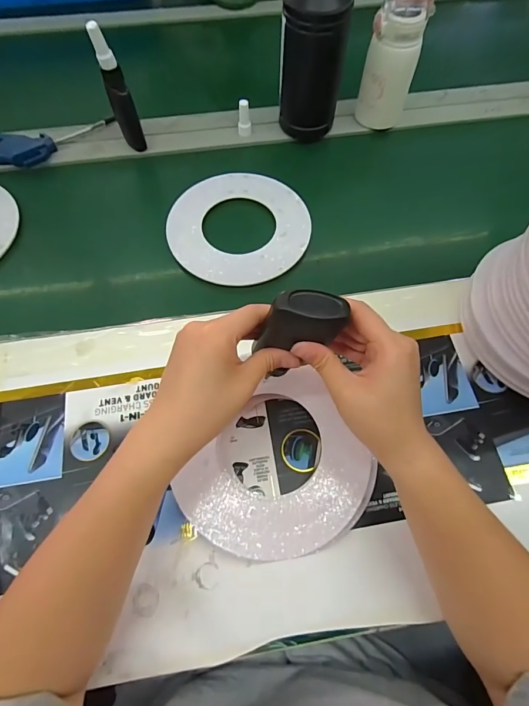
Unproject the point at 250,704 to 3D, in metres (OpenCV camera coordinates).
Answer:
(-0.012, 0.303, 0.334)

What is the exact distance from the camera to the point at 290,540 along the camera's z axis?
340mm

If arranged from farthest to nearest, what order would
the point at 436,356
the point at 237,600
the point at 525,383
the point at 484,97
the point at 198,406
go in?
the point at 484,97 → the point at 436,356 → the point at 525,383 → the point at 237,600 → the point at 198,406

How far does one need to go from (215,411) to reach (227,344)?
47mm

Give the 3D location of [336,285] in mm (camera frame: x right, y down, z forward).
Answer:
(97, -92, 509)

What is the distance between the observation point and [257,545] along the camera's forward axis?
1.111 ft

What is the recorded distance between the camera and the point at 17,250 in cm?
52.6

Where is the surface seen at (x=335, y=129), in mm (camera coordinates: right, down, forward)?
(115, -362, 603)

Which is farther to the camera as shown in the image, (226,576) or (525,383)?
(525,383)

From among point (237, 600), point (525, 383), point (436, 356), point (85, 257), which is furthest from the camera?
point (85, 257)

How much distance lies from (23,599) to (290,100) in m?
0.655

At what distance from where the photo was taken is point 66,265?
553 mm

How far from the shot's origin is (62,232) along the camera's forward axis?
21.66 inches

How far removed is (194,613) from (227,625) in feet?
0.103

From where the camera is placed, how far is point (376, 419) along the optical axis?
10.67 inches

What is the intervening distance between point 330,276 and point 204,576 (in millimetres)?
373

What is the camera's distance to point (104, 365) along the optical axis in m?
0.438

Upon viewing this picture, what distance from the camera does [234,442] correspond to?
400mm

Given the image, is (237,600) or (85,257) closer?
(237,600)

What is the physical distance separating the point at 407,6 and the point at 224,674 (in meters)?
0.801

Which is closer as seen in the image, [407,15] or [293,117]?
[407,15]

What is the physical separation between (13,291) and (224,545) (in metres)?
0.435

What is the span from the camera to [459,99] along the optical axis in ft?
2.112
